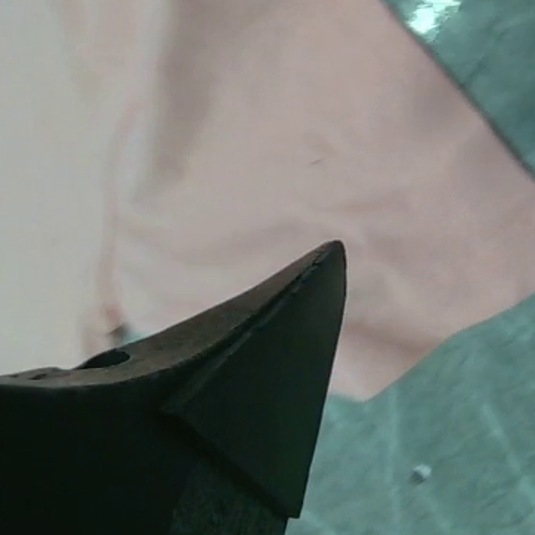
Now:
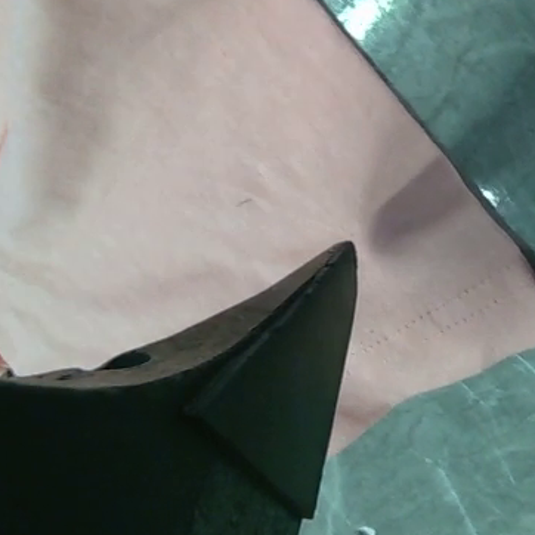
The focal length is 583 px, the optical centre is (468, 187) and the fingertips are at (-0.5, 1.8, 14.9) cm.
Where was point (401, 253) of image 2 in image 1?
[445, 199]
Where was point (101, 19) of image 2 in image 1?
[210, 12]
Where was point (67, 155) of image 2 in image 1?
[178, 130]
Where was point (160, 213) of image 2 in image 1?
[248, 176]
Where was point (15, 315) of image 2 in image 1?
[127, 272]
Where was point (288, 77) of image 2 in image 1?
[352, 53]
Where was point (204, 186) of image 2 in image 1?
[284, 150]
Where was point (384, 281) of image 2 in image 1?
[431, 225]
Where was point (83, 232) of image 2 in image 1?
[187, 196]
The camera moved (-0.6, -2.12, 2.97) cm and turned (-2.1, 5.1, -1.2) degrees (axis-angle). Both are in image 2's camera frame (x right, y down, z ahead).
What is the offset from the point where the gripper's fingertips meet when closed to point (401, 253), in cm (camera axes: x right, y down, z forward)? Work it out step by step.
Match in image 1: (445, 199)
Lens distortion: small
Corrected for the turn = (445, 199) rotated by (2.1, -5.1, 1.2) degrees = (393, 177)
Parallax in y = 177 − 253 = -76 px
Pixels from centre = 177 − 187 = -10 px
Depth = (focal length × move down − pixels from centre × move ahead) / parallax = (583 × (-2.12) − (-10) × 2.97) / (-76) = (-1235.96 − (-29.7)) / (-76) = -1206.26 / (-76) = 15.9 cm
Right of the camera = (x − centre x) × depth / focal length = (401 − 468) × 15.9 / 583 = -1.8 cm
Down from the camera = (y − centre y) × depth / focal length = (253 − 187) × 15.9 / 583 = 1.8 cm
From the fingertips = (right, down, depth) − fingertips = (-1.8, 1.8, 15.9) − (-0.5, 1.8, 14.9) = (-1.3, 0.0, 1.0) cm
Would the fingertips close on that exact spot? maybe
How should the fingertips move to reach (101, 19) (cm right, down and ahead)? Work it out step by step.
Match in image 1: (210, 12)
Lens distortion: small
Corrected for the turn = (210, 12) rotated by (2.1, -5.1, 1.2) degrees = (146, -26)
Parallax in x = 146 − 101 = 45 px
Pixels from centre = 146 − 468 = -322 px
Depth = (focal length × move right − pixels from centre × move ahead) / parallax = (583 × (-0.6) − (-322) × 2.97) / 45 = (-349.8 − (-956.34)) / 45 = 606.54 / 45 = 13.5 cm
Right of the camera = (x − centre x) × depth / focal length = (101 − 468) × 13.5 / 583 = -8.5 cm
Down from the camera = (y − centre y) × depth / focal length = (19 − 187) × 13.5 / 583 = -3.9 cm
From the fingertips = (right, down, depth) − fingertips = (-8.5, -3.9, 13.5) − (-0.5, 1.8, 14.9) = (-8.0, -5.7, -1.4) cm
Would the fingertips close on that exact spot? no
